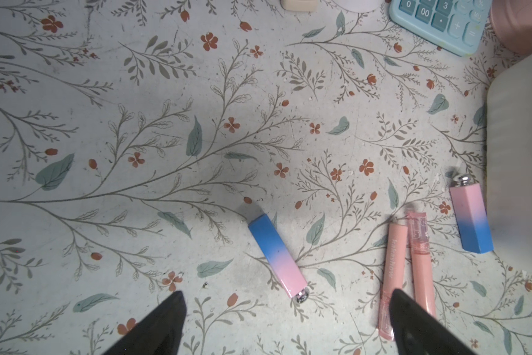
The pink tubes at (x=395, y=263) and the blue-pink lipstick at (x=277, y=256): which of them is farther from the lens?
the pink tubes
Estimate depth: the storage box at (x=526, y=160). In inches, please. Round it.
~8 inches
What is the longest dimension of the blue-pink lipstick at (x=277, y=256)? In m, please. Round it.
~0.08 metres
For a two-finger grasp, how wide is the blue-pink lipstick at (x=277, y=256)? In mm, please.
~19 millimetres
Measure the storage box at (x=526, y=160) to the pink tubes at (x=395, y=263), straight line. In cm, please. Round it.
~16 centimetres
